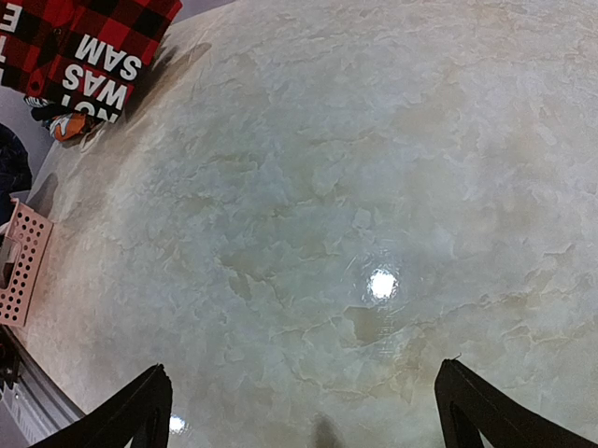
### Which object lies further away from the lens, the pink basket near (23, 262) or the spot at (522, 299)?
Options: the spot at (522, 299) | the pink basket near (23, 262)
the pink basket near (23, 262)

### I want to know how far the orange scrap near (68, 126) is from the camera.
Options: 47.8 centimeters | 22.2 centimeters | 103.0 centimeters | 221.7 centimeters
47.8 centimeters

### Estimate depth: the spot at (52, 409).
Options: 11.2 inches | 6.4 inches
11.2 inches

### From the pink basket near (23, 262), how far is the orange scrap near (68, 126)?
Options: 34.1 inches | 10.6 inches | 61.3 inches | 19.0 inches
10.6 inches

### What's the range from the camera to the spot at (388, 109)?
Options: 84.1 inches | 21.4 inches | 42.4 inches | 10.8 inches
10.8 inches

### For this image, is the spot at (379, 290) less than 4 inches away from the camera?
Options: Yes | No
No

